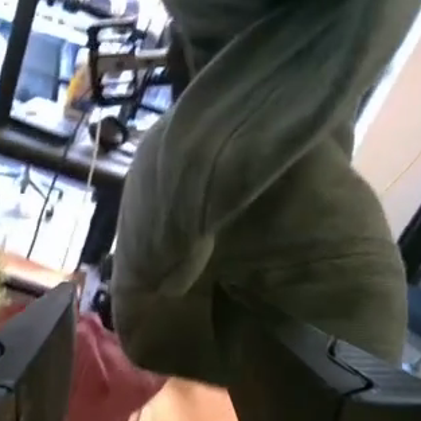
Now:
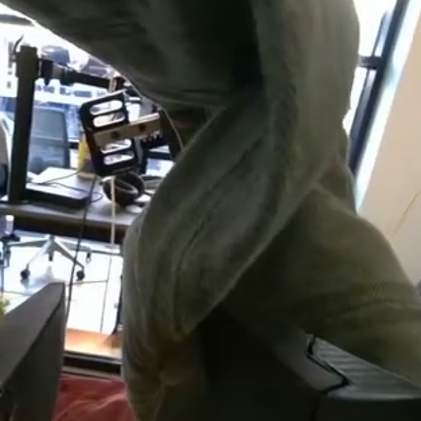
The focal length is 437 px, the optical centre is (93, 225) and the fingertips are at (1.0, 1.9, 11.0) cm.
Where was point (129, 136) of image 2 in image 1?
[133, 68]
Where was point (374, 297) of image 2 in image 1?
[363, 249]
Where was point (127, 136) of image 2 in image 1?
[131, 67]
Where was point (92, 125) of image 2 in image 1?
[96, 51]
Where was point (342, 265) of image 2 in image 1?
[338, 214]
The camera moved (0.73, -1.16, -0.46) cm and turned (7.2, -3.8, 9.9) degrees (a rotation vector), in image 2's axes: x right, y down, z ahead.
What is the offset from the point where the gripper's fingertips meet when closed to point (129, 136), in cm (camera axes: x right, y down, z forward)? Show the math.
In image 1: (133, 68)
Lens distortion: small, but the point shifts too little to triangulate reliably
Depth by eye ~ 31.9 cm
Right of the camera = (x - centre x) * depth / focal length = (129 - 93) * 31.9 / 437 = 2.6 cm
Down from the camera = (y - centre y) * depth / focal length = (136 - 225) * 31.9 / 437 = -6.5 cm
From the fingertips = (right, down, depth) - fingertips = (2.6, -6.5, 31.9) - (1.0, 1.9, 11.0) = (1.6, -8.4, 20.9) cm
Between the fingers? no
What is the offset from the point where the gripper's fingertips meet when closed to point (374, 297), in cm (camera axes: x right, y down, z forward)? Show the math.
In image 1: (363, 249)
Lens distortion: small
Corrected for the turn = (363, 249) rotated by (-7.2, 3.8, -9.9) degrees = (412, 255)
Parallax in y = 255 - 297 = -42 px
Pixels from centre = 255 - 225 = 30 px
Depth = (focal length * move down - pixels from centre * move ahead) / parallax = (437 * (-1.16) - 30 * (-0.46)) / (-42) = (-506.92 - (-13.8)) / (-42) = -493.12 / (-42) = 11.7 cm
Right of the camera = (x - centre x) * depth / focal length = (374 - 93) * 11.7 / 437 = 7.5 cm
Down from the camera = (y - centre y) * depth / focal length = (297 - 225) * 11.7 / 437 = 1.9 cm
From the fingertips = (right, down, depth) - fingertips = (7.5, 1.9, 11.7) - (1.0, 1.9, 11.0) = (6.5, 0.0, 0.7) cm
Between the fingers? no
